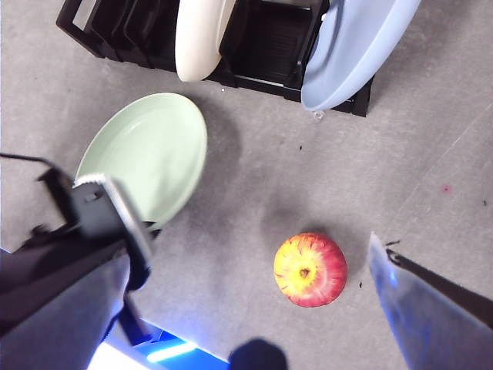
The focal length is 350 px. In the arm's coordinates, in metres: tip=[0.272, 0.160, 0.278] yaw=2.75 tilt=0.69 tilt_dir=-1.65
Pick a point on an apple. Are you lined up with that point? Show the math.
Apple: pixel (310, 270)
Where the gripper would land if lowered vertically: (304, 269)
Offset right in the image ≈ 0.004 m
Offset up in the image ≈ 0.000 m
Image right, in the arm's axes = (cos(yaw), sin(yaw)) = (cos(2.75), sin(2.75)) = (-0.924, 0.382)
Image up, in the arm's axes = (-sin(yaw), cos(yaw)) = (-0.382, -0.924)
Move = offset right * image right + offset up * image up = 0.004 * (-0.924, 0.382) + 0.000 * (-0.382, -0.924) = (-0.004, 0.002) m
New position = tip + move = (0.272, 0.160) + (-0.004, 0.002) = (0.268, 0.162) m
Distance to move = sqrt((-0.004)^2 + 0.002^2) = 0.004 m
Lined up (within 0.02 m)? 0.004 < 0.02, so yes
